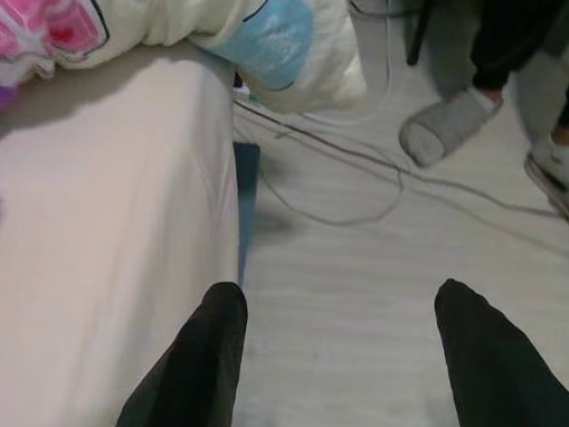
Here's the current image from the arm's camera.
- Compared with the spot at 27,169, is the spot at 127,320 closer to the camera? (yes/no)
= Yes.
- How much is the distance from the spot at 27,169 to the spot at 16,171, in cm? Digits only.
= 0.5
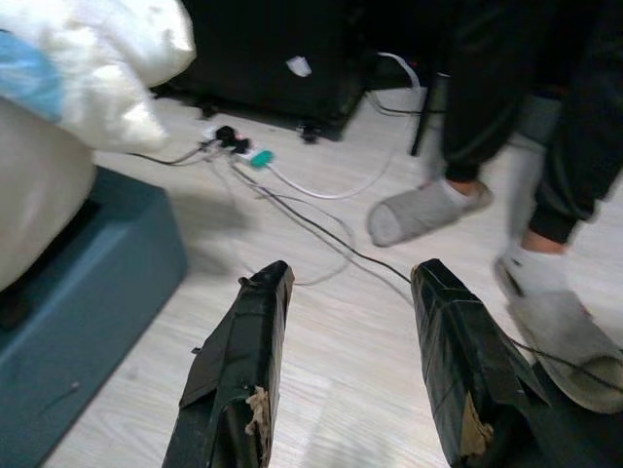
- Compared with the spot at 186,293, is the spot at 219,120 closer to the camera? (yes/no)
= No.
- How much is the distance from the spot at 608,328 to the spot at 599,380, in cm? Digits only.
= 16.0
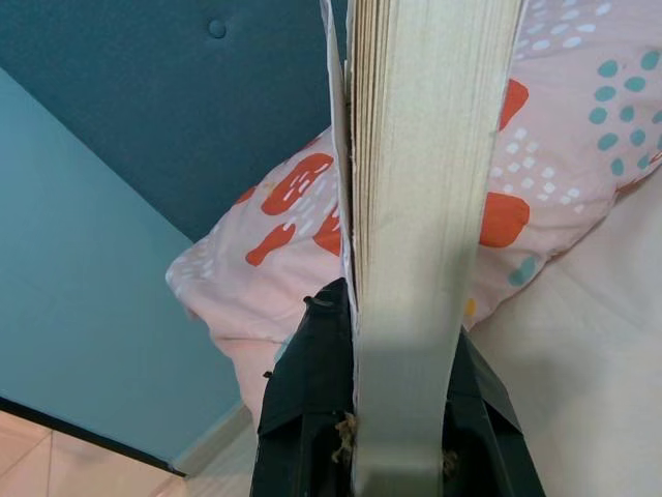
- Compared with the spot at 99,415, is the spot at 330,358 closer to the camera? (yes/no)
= Yes.
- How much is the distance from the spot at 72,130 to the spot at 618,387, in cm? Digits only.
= 64.9
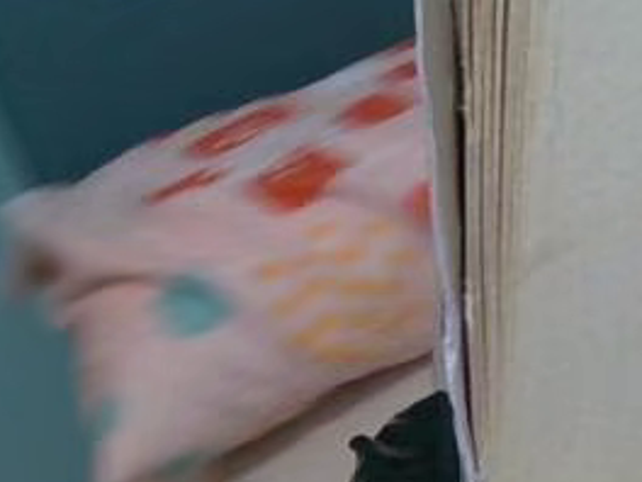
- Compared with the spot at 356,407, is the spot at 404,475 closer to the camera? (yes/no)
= Yes.
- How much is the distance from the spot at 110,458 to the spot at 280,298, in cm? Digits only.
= 14.1
